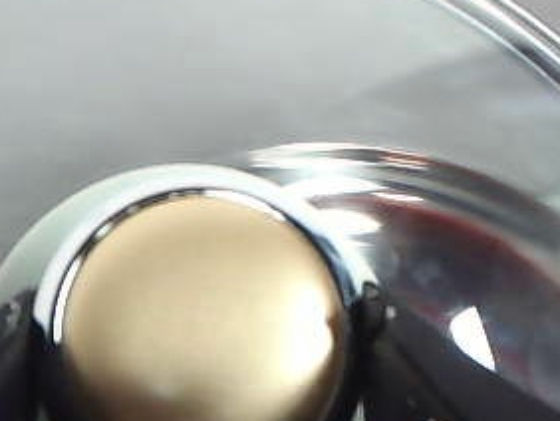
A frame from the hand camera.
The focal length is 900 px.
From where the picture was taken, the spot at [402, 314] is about 0.121 meters away.
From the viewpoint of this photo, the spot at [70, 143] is 0.491 meters away.
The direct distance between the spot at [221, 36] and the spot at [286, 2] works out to 0.060 meters.
